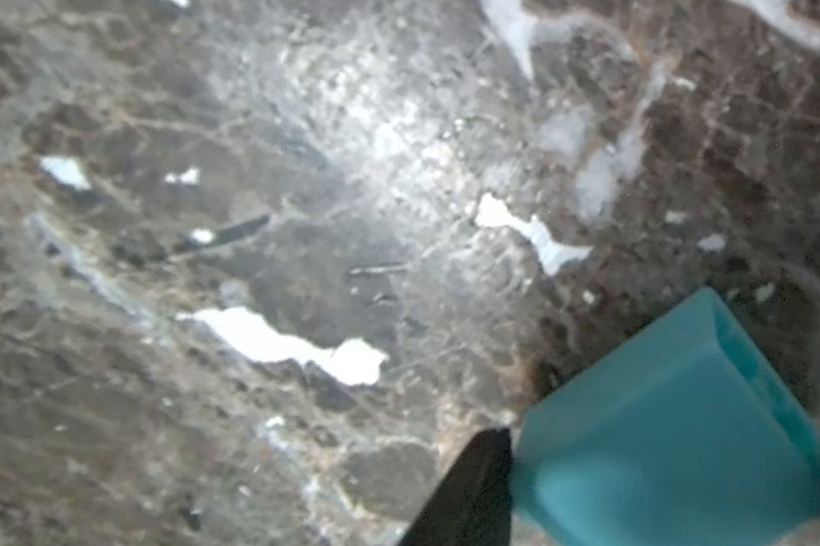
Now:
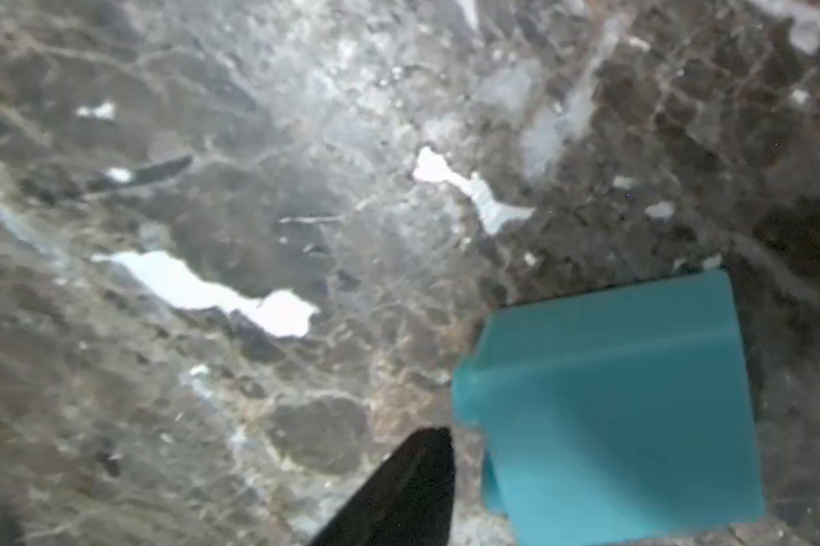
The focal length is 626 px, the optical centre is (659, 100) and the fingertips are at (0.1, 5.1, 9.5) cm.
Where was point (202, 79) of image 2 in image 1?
[279, 142]
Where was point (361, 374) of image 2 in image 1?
[429, 418]
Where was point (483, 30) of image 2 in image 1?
[538, 80]
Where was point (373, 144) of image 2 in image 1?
[437, 194]
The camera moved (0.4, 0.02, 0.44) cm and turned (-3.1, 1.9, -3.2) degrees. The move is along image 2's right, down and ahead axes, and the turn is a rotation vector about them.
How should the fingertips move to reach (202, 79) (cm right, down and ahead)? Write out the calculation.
Same point in image 1: (279, 142)
Lens distortion: small
With the camera's turn undone = (279, 142) rotated by (3.1, -1.9, 3.2) degrees = (250, 86)
Disparity in x = 250 - 202 = 48 px
Pixels from centre = 250 - 659 = -409 px
Depth = (focal length × move right - pixels from centre × move ahead) / disparity = (626 × 0.4 - (-409) × 0.44) / 48 = (250.4 - (-179.96)) / 48 = 430.36 / 48 = 9.0 cm
Right of the camera = (x - centre x) × depth / focal length = (202 - 659) × 9.0 / 626 = -6.6 cm
Down from the camera = (y - centre y) × depth / focal length = (79 - 100) × 9.0 / 626 = -0.3 cm
Offset = (right, down, depth) - fingertips = (-6.6, -0.3, 9.0) - (0.1, 5.1, 9.5) = (-6.7, -5.4, -0.5) cm
Is that point where the fingertips would close? no
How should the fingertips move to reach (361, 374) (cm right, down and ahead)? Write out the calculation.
Same point in image 1: (429, 418)
Lens distortion: small
With the camera's turn undone = (429, 418) rotated by (3.1, -1.9, 3.2) degrees = (395, 367)
Disparity in x = 395 - 361 = 34 px
Pixels from centre = 395 - 659 = -264 px
Depth = (focal length × move right - pixels from centre × move ahead) / disparity = (626 × 0.4 - (-264) × 0.44) / 34 = (250.4 - (-116.16)) / 34 = 366.56 / 34 = 10.8 cm
Right of the camera ≈ -5.2 cm
Down from the camera ≈ 4.4 cm
Offset = (right, down, depth) - fingertips = (-5.2, 4.4, 10.8) - (0.1, 5.1, 9.5) = (-5.3, -0.7, 1.3) cm
Is that point where the fingertips would close? no
